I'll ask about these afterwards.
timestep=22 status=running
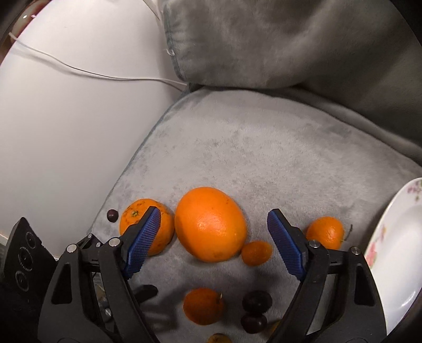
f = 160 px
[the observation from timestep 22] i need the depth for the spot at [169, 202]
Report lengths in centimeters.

20.5 centimeters

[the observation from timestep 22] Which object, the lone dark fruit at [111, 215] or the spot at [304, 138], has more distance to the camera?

the lone dark fruit at [111, 215]

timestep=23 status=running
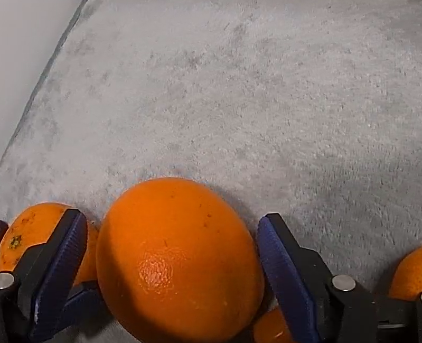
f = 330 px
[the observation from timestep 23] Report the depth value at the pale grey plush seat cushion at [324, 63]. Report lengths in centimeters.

13.5 centimeters

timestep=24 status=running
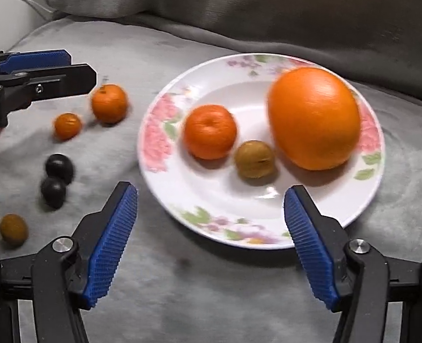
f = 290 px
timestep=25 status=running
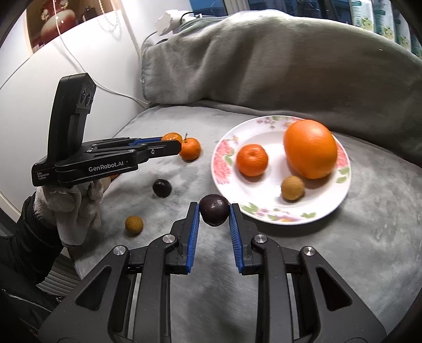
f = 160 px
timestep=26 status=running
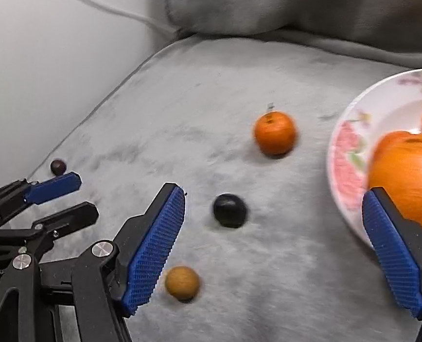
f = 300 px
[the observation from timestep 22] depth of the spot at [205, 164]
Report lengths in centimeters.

20.7 centimeters

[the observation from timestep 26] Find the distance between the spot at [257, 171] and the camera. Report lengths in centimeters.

25.0 centimeters

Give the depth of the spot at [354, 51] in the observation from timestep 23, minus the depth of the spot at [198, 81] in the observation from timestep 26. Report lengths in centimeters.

-24.2 centimeters

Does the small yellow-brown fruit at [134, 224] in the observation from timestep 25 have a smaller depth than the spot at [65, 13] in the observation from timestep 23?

yes

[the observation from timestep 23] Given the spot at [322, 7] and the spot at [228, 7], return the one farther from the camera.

the spot at [228, 7]

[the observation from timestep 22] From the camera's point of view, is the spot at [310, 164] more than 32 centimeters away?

no

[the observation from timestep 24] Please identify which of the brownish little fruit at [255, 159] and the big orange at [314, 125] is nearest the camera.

the big orange

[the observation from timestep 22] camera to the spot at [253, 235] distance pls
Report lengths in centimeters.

14.3 centimeters

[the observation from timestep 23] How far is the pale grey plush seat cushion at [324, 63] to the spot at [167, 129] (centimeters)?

8.8 centimeters

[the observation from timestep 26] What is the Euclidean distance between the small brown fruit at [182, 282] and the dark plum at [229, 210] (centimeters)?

6.4 centimeters

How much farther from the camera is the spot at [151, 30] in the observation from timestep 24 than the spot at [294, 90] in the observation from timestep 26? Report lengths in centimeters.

5.0 centimeters

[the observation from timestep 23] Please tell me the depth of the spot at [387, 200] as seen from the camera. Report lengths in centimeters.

11.2 centimeters

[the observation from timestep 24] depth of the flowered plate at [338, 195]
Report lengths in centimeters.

17.2 centimeters

